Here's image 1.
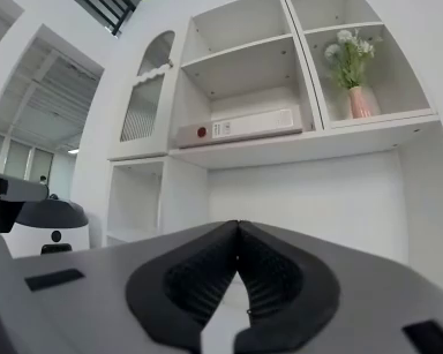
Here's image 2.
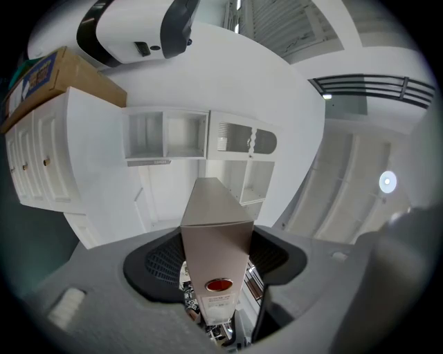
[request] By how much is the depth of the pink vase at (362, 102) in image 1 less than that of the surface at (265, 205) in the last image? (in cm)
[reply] 116.7 centimeters
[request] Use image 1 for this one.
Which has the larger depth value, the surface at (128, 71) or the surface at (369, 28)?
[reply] the surface at (128, 71)
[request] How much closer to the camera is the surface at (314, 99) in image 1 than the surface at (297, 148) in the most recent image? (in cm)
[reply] 99.9 centimeters
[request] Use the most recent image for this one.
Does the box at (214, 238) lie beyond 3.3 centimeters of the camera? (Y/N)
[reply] Y
